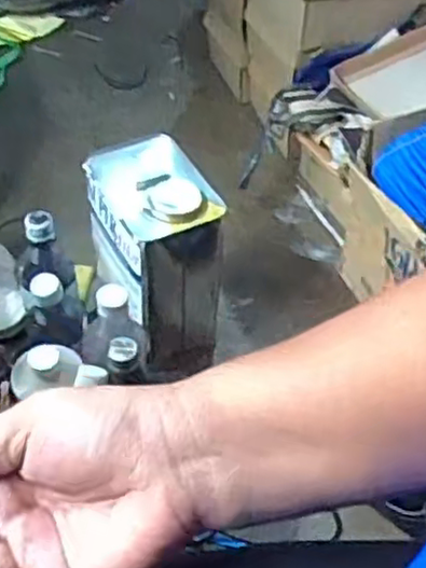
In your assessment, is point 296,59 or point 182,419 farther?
point 296,59

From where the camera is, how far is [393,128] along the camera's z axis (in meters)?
0.878

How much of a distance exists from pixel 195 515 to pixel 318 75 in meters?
0.873

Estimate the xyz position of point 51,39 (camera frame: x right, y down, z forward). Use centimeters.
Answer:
(-30.3, -45.7, 137.3)

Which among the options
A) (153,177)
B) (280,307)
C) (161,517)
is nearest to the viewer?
(161,517)

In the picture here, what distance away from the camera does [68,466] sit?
28.0 cm

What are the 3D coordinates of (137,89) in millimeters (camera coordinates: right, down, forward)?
(-133, -340, 1287)

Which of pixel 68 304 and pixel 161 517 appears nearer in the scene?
pixel 161 517

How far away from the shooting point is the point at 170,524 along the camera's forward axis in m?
0.278

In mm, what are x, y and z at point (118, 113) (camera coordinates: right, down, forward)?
(-162, -289, 1249)

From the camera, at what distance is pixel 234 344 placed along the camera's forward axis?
3.066 ft

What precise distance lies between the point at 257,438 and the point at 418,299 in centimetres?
8.8

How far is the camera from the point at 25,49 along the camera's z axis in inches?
53.26

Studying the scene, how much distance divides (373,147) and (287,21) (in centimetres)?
26.5

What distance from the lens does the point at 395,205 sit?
789 mm

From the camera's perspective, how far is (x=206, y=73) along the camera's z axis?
1345 mm

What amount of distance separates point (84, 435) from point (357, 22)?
0.885 m

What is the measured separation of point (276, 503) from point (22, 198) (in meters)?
0.890

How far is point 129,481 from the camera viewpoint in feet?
0.920

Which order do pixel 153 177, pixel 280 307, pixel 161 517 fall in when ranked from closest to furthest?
pixel 161 517
pixel 153 177
pixel 280 307

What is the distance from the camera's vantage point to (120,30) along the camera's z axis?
1.426 m

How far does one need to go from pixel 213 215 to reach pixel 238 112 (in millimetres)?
556
